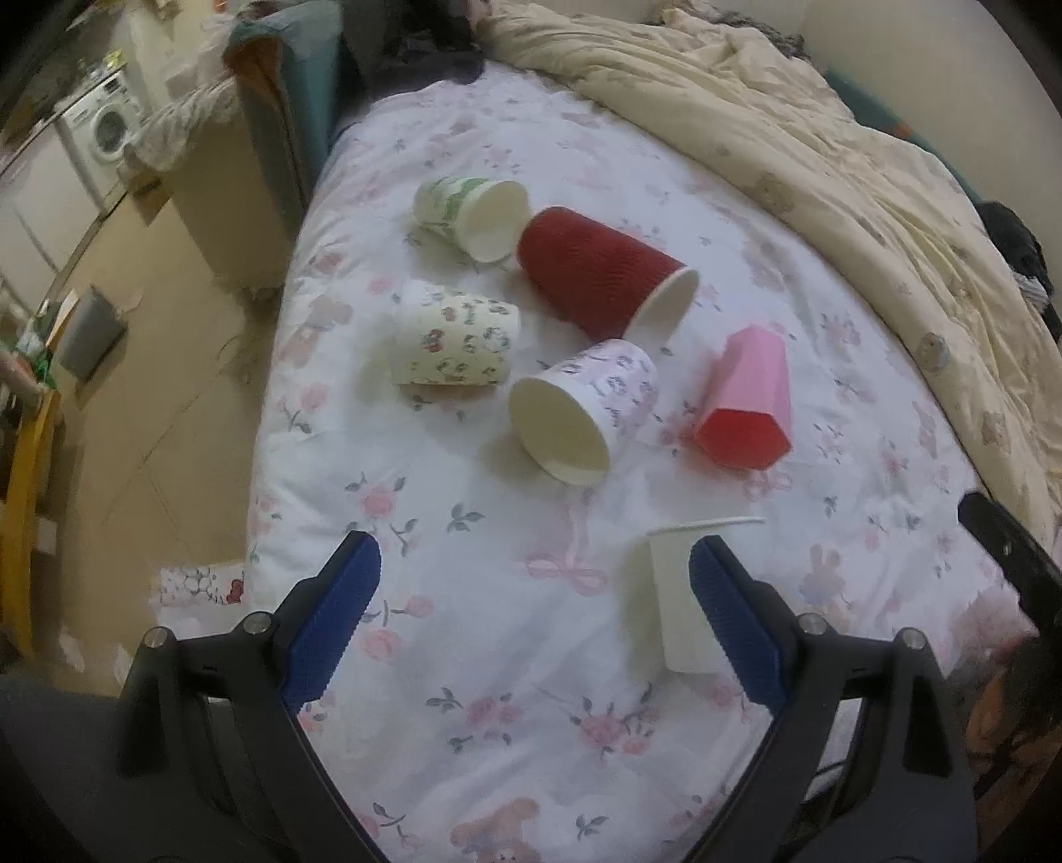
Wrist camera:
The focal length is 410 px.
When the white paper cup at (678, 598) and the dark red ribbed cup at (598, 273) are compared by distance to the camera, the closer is the white paper cup.
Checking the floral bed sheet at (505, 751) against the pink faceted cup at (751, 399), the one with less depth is the floral bed sheet.
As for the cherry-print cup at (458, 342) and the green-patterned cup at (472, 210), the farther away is the green-patterned cup.
